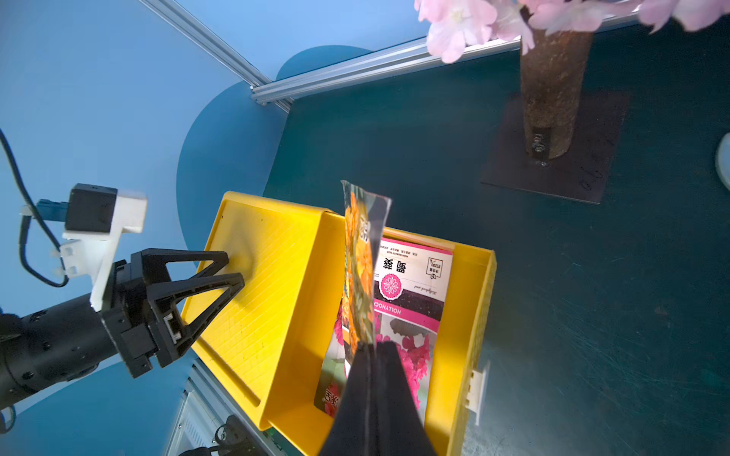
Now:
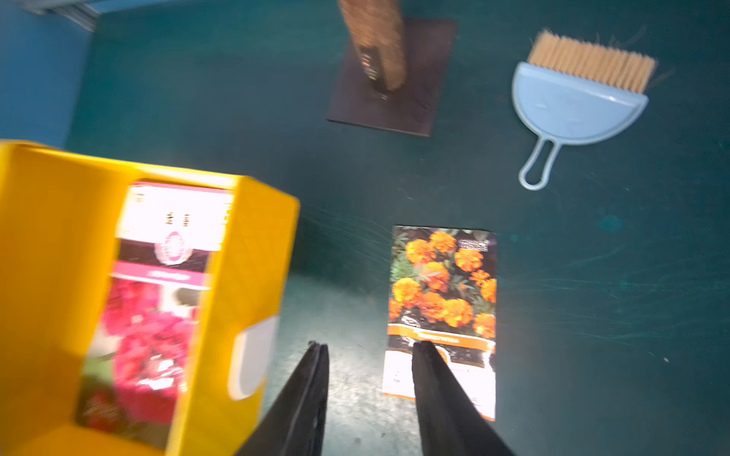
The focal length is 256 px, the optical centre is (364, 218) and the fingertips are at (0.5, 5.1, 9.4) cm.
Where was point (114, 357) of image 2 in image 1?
[345, 362]
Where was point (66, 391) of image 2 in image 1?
[309, 379]
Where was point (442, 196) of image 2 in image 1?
[621, 267]
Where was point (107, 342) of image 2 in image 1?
[339, 349]
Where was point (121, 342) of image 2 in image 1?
[349, 351]
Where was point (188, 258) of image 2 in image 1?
[399, 296]
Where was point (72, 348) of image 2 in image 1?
[311, 348]
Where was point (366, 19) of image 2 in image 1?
[550, 110]
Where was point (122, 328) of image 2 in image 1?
[349, 340]
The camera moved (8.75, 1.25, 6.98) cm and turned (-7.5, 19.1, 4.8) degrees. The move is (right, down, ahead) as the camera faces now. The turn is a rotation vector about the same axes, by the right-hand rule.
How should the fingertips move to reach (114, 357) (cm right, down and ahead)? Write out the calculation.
Same point in image 1: (345, 362)
Lens distortion: small
Corrected for the turn = (345, 362) rotated by (7.5, -19.1, -4.8) degrees = (269, 334)
Disparity in x = 269 - 114 = 155 px
Pixels from centre = 269 - 364 = -95 px
Depth = (focal length × move right - pixels from centre × move ahead) / disparity = (256 × 8.75 - (-95) × 6.98) / 155 = (2240 - (-663.1)) / 155 = 2903.1 / 155 = 18.7 cm
Right of the camera ≈ -18.3 cm
Down from the camera ≈ 9.5 cm
From the fingertips = (right, down, depth) - fingertips = (-18.3, 9.5, 18.7) - (0.5, 5.1, 9.4) = (-18.8, 4.4, 9.3) cm
Is that point where the fingertips would close? no
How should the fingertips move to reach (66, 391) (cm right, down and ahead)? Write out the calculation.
Same point in image 1: (309, 379)
Lens distortion: small
Corrected for the turn = (309, 379) rotated by (7.5, -19.1, -4.8) degrees = (231, 360)
Disparity in x = 231 - 66 = 165 px
Pixels from centre = 231 - 364 = -133 px
Depth = (focal length × move right - pixels from centre × move ahead) / disparity = (256 × 8.75 - (-133) × 6.98) / 165 = (2240 - (-928.34)) / 165 = 3168.34 / 165 = 19.2 cm
Right of the camera ≈ -22.3 cm
Down from the camera ≈ 12.1 cm
From the fingertips = (right, down, depth) - fingertips = (-22.3, 12.1, 19.2) - (0.5, 5.1, 9.4) = (-22.8, 7.0, 9.8) cm
Is that point where the fingertips would close? no
